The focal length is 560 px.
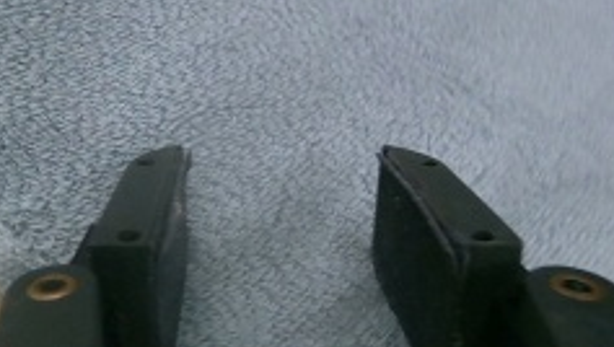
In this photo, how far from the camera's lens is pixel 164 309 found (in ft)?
0.242

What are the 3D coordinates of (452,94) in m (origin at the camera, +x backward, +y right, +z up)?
(-0.157, 0.038, 0.021)

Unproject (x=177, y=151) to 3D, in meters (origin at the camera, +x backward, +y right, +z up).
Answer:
(-0.096, -0.023, 0.004)

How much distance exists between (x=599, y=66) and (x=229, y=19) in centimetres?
12.8

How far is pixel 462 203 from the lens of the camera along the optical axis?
3.33 inches

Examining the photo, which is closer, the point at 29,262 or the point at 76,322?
the point at 76,322

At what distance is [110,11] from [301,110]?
48 mm

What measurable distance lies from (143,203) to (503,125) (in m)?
0.111

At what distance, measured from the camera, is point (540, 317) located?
67 millimetres

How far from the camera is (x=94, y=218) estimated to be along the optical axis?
9.0 centimetres

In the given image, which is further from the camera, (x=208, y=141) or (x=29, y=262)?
(x=208, y=141)

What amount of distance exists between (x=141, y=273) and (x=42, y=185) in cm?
3.3

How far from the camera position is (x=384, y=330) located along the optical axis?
0.099 m

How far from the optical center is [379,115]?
0.138m

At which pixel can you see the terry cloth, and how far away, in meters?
(301,16), 0.152 meters

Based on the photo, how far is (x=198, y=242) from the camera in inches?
3.78

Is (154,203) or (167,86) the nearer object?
(154,203)

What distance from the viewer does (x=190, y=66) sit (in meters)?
0.122
